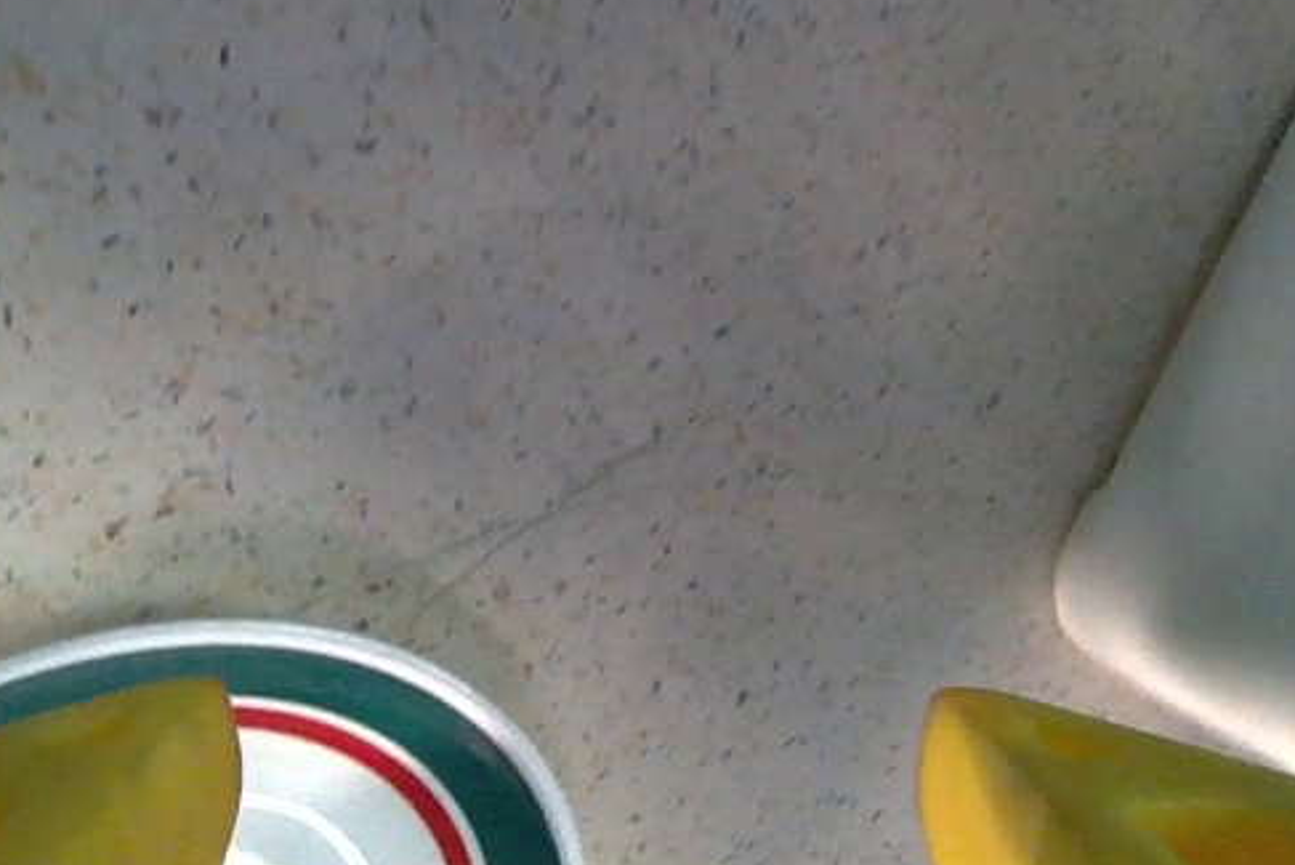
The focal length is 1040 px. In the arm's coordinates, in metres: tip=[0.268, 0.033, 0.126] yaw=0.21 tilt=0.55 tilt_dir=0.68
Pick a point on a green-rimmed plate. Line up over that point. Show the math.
Green-rimmed plate: pixel (405, 861)
Where the gripper would land: (280, 419)
Error right in the picture ≈ 0.020 m
Error up in the picture ≈ -0.100 m
Picture right, in the arm's axes = (cos(yaw), sin(yaw)) = (cos(0.21), sin(0.21)) = (0.978, 0.208)
Picture up, in the arm's axes = (-sin(yaw), cos(yaw)) = (-0.208, 0.978)
Move = error right * picture right + error up * picture up = 0.020 * (0.978, 0.208) + (-0.100) * (-0.208, 0.978) = (0.040, -0.094) m
New position = tip + move = (0.268, 0.033) + (0.040, -0.094) = (0.308, -0.061) m
Length of the move = sqrt(0.040^2 + (-0.094)^2) = 0.102 m
Lined up to begin with (within 0.02 m)? 0.102 >= 0.02, so no
